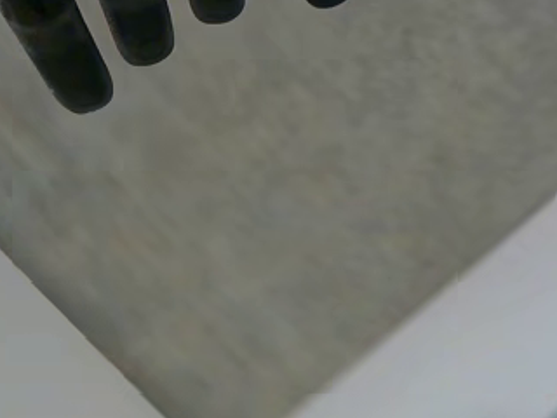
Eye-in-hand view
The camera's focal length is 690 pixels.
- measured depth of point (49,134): 63.7 centimetres
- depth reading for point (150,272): 65.2 centimetres
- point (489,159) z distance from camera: 63.2 centimetres
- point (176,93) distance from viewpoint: 63.0 centimetres
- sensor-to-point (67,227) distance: 64.8 centimetres
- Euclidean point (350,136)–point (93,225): 25.0 centimetres
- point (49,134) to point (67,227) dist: 8.4 centimetres
